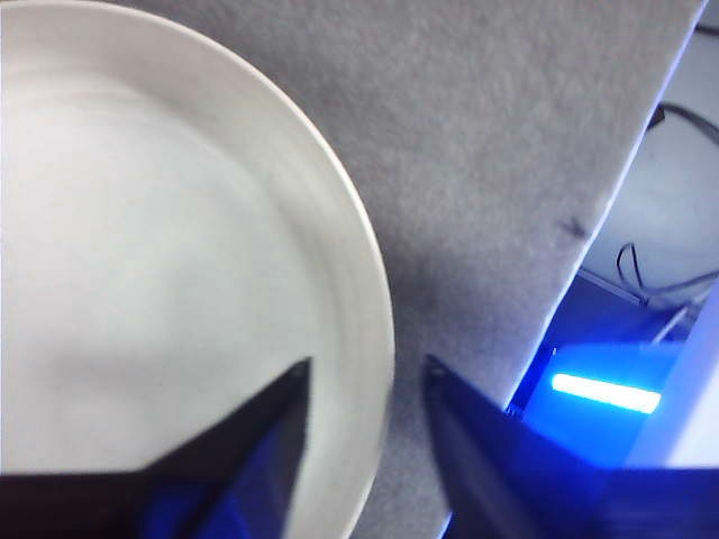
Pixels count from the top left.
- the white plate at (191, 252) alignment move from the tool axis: left 5.8cm, up 1.8cm
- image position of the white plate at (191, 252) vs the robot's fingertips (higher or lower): higher
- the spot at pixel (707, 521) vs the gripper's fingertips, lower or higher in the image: lower
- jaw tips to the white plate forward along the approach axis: 4.6cm
